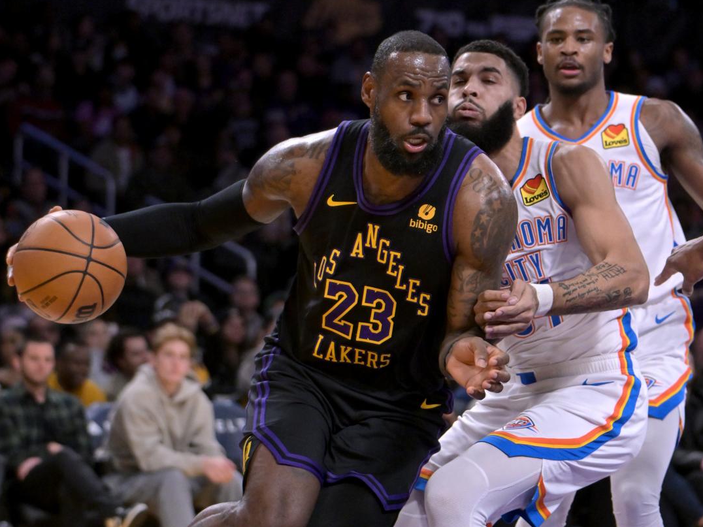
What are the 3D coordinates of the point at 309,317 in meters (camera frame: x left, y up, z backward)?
(0.15, -0.20, -7.83)

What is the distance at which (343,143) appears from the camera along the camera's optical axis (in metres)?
7.95

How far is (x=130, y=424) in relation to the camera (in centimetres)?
1436

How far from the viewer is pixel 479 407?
8881mm

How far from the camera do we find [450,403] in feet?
27.1

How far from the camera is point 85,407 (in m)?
16.6

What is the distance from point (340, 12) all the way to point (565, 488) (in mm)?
23839

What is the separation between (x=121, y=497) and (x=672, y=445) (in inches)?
221

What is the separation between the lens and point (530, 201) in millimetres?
8535

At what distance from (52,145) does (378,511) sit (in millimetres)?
16529

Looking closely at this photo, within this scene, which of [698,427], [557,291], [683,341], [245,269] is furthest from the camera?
[245,269]

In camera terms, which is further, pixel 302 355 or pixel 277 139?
pixel 277 139

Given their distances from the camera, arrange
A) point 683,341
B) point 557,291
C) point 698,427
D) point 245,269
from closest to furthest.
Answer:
point 557,291 → point 683,341 → point 698,427 → point 245,269

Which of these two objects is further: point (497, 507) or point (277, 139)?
point (277, 139)

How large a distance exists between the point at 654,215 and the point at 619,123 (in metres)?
0.50

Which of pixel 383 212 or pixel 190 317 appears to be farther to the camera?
pixel 190 317

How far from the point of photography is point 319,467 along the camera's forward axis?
7.43m

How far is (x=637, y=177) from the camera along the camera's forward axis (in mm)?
9814

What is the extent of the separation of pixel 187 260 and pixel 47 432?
998 cm

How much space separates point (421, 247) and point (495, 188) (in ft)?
1.10

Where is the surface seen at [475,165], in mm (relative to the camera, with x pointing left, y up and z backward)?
(-442, 350, -7732)

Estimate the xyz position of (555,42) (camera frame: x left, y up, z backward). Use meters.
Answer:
(-0.96, 1.04, -10.19)

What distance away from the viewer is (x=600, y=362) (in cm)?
830
